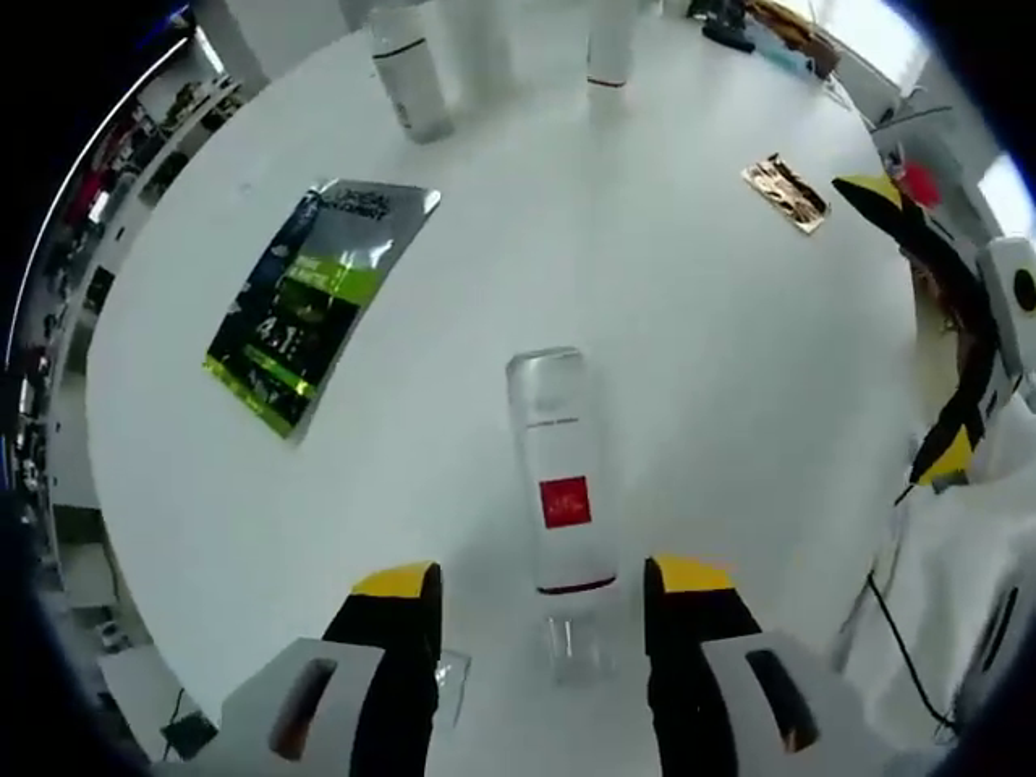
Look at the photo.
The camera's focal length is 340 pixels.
What width must the gripper clear to close on the red label?
0.014 m
depth of the red label
[a] 0.053 m [b] 0.104 m
[b] 0.104 m
